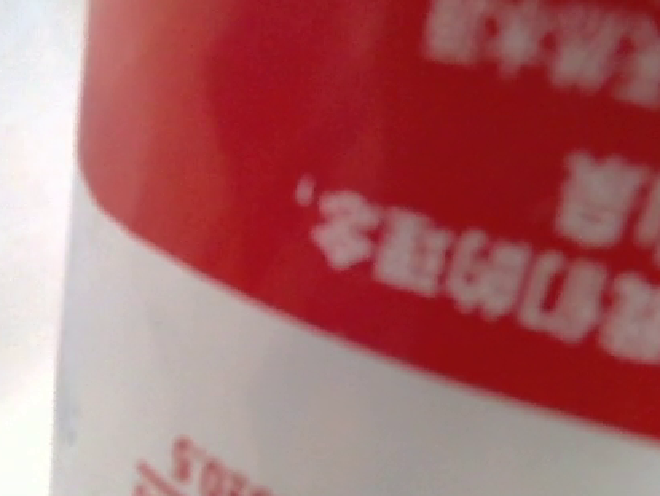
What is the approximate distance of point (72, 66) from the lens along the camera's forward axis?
0.307 m

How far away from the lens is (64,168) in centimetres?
28.7

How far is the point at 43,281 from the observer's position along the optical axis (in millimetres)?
267

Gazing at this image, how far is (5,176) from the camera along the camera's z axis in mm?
279

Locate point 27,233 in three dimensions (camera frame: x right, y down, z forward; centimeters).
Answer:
(-12.8, -0.6, 27.2)

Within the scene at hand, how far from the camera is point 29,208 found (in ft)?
0.908

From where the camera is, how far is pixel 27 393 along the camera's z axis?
0.249 metres

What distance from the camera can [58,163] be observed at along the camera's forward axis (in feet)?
0.943

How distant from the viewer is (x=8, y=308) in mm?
259

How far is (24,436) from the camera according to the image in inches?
9.56
